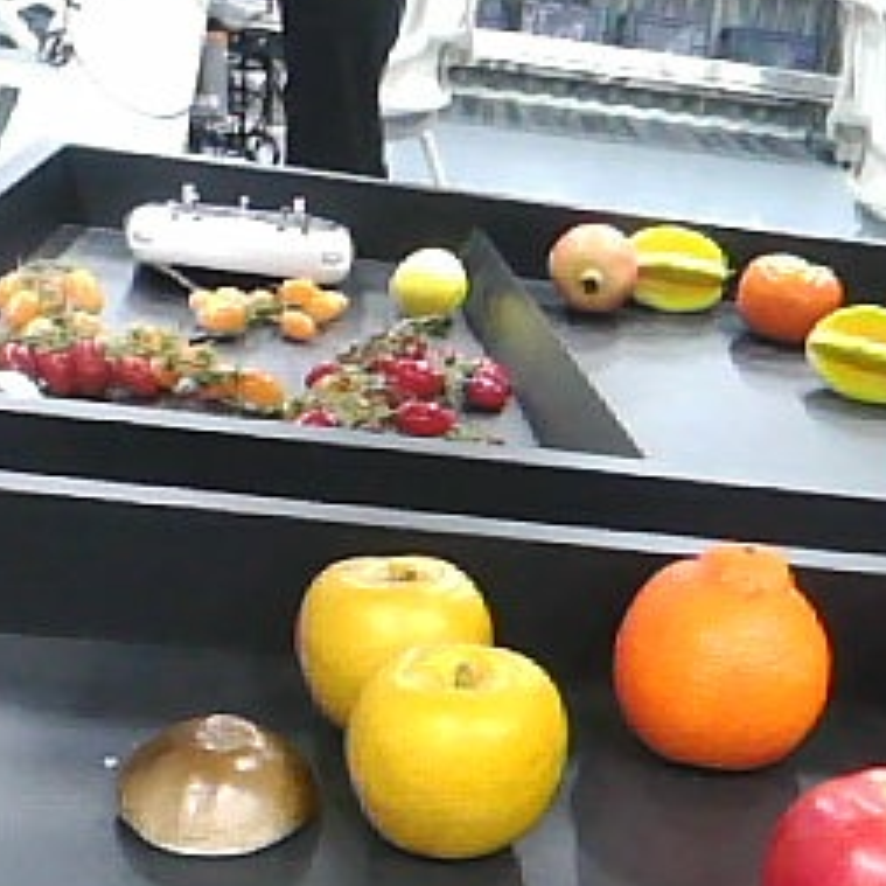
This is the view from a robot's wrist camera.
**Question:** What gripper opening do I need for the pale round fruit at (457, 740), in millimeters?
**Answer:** 86

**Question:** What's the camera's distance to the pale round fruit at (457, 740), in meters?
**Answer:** 0.677

